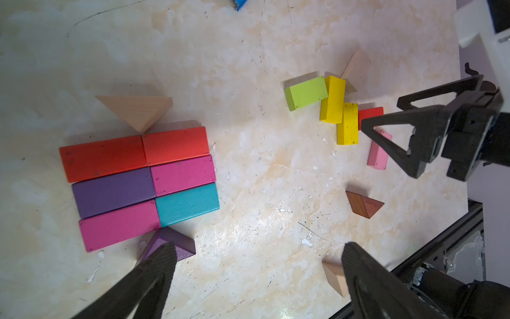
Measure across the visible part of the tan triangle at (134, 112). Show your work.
Actual size ~ 2.6 cm
Edge pixels: (134, 96), (134, 128)
Size in the image = 128 - 96 = 32 px
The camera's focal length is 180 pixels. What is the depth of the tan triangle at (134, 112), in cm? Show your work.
Depth = focal length * actual size / size in the image = 180 * 2.6 / 32 = 14.6 cm
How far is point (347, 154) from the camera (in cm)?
29.2
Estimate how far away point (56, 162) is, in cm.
15.6
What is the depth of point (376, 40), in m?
0.310
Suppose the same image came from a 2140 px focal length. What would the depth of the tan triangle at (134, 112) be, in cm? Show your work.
Depth = focal length * actual size / size in the image = 2140 * 2.6 / 32 = 173.9 cm
